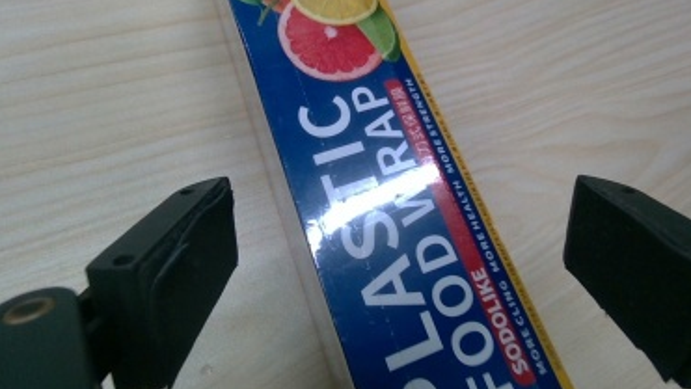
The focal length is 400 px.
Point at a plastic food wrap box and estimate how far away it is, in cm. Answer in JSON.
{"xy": [438, 330], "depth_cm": 9.3}
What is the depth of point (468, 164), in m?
0.176
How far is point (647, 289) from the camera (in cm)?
7.2
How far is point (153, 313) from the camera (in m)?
0.063
